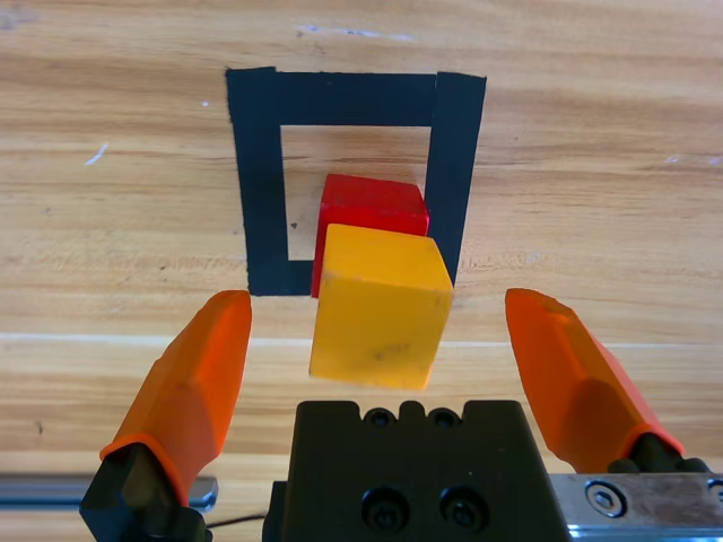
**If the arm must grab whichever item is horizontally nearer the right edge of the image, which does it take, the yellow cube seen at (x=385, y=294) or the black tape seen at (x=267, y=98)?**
the yellow cube

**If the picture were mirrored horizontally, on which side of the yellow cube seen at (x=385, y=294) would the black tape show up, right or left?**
right

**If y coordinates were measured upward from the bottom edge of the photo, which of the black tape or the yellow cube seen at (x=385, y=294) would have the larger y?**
the black tape

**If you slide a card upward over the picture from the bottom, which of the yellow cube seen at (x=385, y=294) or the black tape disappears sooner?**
the yellow cube

